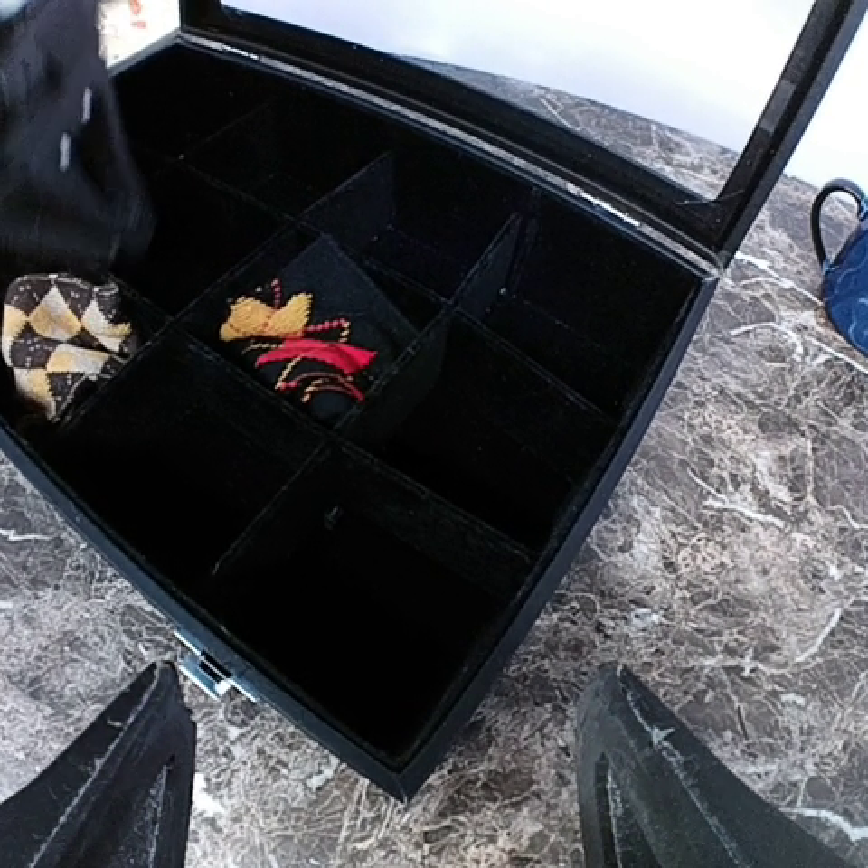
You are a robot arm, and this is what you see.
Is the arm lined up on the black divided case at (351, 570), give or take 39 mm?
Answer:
no
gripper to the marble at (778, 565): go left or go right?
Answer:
It's right for the marble at (778, 565).
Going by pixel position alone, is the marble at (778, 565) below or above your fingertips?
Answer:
The marble at (778, 565) appears above the fingertips in the picture.
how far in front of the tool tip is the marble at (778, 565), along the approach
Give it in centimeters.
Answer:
That'd be 14.1 cm.
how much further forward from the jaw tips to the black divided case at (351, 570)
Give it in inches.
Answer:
5.3 in along the approach axis.
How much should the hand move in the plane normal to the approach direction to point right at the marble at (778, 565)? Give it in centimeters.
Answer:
Move 19.3 cm right and 8.2 cm down.
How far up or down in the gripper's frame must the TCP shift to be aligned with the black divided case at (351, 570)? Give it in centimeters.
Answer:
Move the gripper 6.9 cm down.
